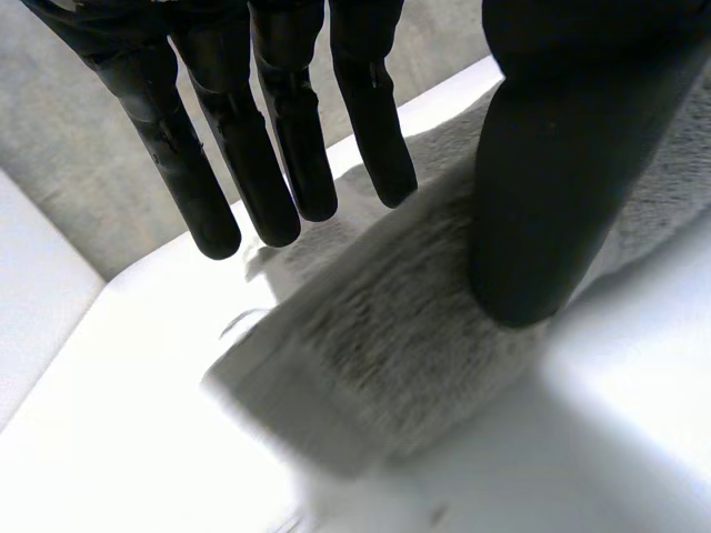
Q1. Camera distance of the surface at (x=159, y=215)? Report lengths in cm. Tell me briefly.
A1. I'd say 64.6 centimeters.

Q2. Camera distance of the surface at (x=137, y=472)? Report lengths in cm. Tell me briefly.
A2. I'd say 23.1 centimeters.

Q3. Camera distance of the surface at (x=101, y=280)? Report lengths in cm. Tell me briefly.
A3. I'd say 64.7 centimeters.

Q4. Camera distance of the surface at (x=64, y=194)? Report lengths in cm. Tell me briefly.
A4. I'd say 60.7 centimeters.

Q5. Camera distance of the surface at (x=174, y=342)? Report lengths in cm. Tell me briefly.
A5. I'd say 34.5 centimeters.

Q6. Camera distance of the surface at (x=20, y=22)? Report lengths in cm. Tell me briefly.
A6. I'd say 52.5 centimeters.

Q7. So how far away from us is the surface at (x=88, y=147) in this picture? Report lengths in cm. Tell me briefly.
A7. 59.1 centimeters or so.

